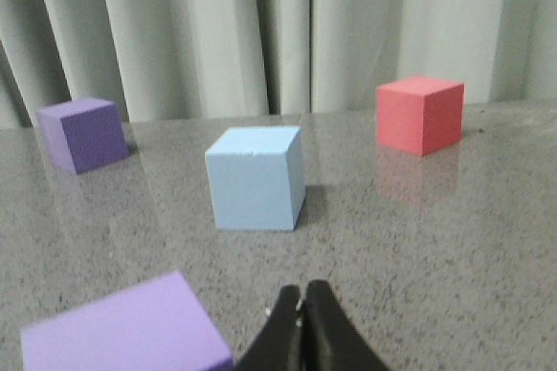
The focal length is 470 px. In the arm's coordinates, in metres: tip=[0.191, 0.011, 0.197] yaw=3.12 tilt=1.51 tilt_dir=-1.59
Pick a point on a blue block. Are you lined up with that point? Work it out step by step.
Blue block: at (254, 163)
Spot straight below the gripper: below the image
Offset right in the image: about -0.043 m
Offset up in the image: about 0.215 m
Image right, in the arm's axes = (cos(yaw), sin(yaw)) = (cos(3.12), sin(3.12)) = (-1.000, 0.022)
Image up, in the arm's axes = (-sin(yaw), cos(yaw)) = (-0.022, -1.000)
Move = offset right * image right + offset up * image up = -0.043 * (-1.000, 0.022) + 0.215 * (-0.022, -1.000) = (0.038, -0.216) m
Target = tip + move = (0.191, 0.011) + (0.038, -0.216) = (0.229, -0.205) m
Length of the move = sqrt(0.038^2 + (-0.216)^2) = 0.219 m
Lined up (within 0.02 m)? 0.219 >= 0.02, so no
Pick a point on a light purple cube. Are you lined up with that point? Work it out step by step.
Light purple cube: at (130, 359)
Spot straight below the gripper: below the image
Offset right in the image: about -0.065 m
Offset up in the image: about 0.027 m
Image right, in the arm's axes = (cos(yaw), sin(yaw)) = (cos(3.12), sin(3.12)) = (-1.000, 0.022)
Image up, in the arm's axes = (-sin(yaw), cos(yaw)) = (-0.022, -1.000)
Move = offset right * image right + offset up * image up = -0.065 * (-1.000, 0.022) + 0.027 * (-0.022, -1.000) = (0.064, -0.028) m
Target = tip + move = (0.191, 0.011) + (0.064, -0.028) = (0.255, -0.017) m
Length of the move = sqrt(0.064^2 + (-0.028)^2) = 0.070 m
Lined up (within 0.02 m)? 0.070 >= 0.02, so no
